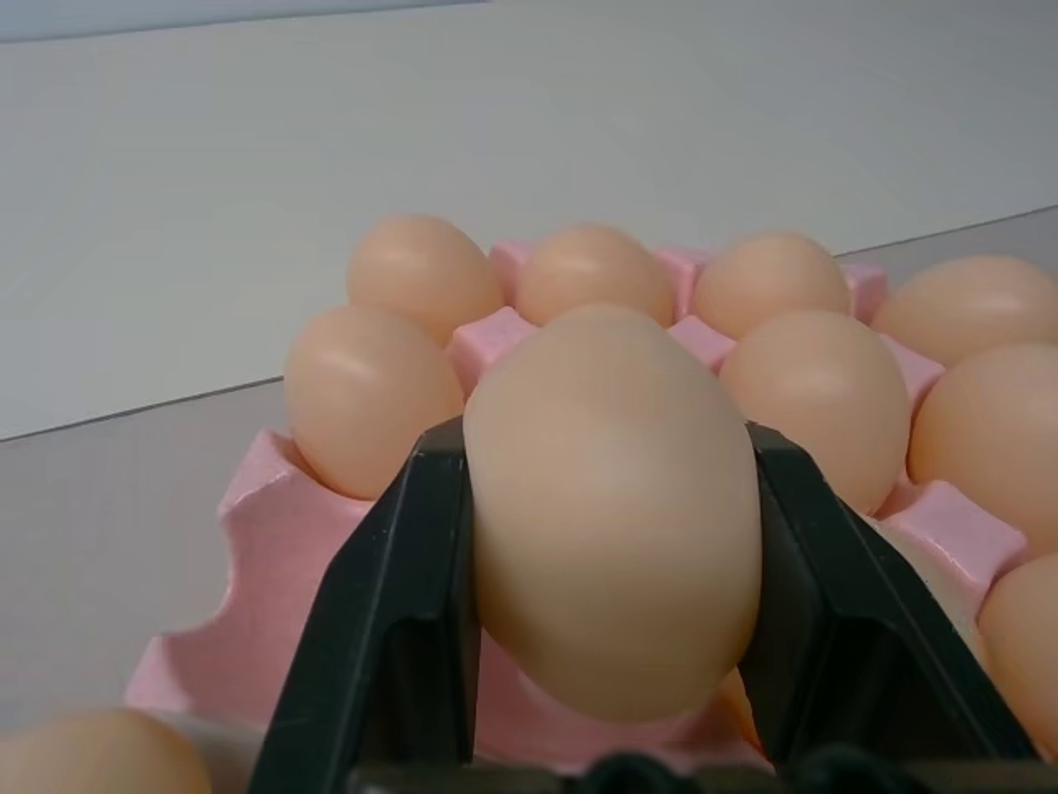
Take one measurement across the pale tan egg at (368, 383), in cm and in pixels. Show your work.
True span ≈ 3.5 cm
Edge pixels: (302, 453), (420, 330)
Span in pixels = √((420 − 302)² + (453 − 330)²) = 170 px
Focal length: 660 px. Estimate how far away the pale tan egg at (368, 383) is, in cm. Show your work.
Depth = focal length × true span ÷ span in pixels = 660 × 3.5 ÷ 170 = 13.6 cm
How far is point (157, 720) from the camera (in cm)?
9.5
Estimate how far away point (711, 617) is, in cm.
6.9
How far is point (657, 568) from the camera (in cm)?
6.7
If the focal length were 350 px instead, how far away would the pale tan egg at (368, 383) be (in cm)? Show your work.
Depth = focal length × true span ÷ span in pixels = 350 × 3.5 ÷ 170 = 7.2 cm
